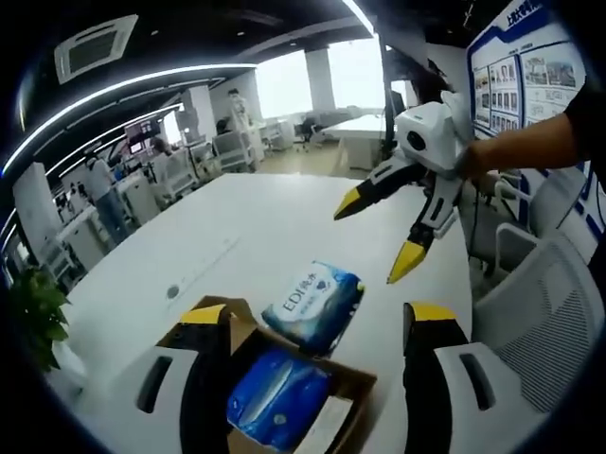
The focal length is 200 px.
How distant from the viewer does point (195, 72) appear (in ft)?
11.480

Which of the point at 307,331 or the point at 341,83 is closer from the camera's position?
the point at 307,331

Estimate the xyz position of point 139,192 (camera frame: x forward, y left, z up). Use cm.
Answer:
(204.1, 241.8, 38.7)

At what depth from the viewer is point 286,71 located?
13.774ft

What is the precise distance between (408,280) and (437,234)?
21.0 centimetres

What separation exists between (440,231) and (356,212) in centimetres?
11.2

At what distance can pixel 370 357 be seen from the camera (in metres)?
0.235

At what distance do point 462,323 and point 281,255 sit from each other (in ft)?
1.321

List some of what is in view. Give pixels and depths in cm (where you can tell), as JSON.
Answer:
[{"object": "wide white table", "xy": [246, 227], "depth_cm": 57.2}, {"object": "grey mesh office chair", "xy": [540, 322]}, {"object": "wipes pack", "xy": [312, 303], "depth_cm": 26.2}, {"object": "box", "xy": [352, 387]}, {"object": "blue pack", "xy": [279, 397]}]

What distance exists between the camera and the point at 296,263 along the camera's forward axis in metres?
0.427

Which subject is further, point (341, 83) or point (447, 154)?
point (341, 83)

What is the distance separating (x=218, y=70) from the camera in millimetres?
4037

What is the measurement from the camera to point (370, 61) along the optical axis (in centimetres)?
337.9

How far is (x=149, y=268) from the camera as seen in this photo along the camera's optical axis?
1.478 feet

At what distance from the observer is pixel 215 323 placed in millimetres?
75

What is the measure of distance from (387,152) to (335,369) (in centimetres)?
90.2

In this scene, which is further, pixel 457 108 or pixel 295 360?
pixel 295 360

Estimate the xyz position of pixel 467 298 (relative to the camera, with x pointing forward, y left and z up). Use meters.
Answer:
(0.270, -0.292, -0.147)
